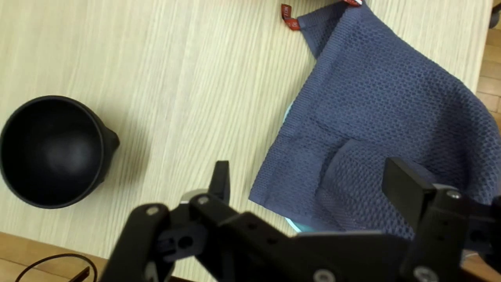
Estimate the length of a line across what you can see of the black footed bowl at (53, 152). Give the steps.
Real span ≈ 12.4 cm
Opposite edges: (13, 193), (92, 111)
Span in pixels = sqrt((92 - 13)^2 + (193 - 111)^2) = 114 px
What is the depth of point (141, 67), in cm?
36.8
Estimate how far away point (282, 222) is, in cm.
34.9
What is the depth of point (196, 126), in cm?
36.0
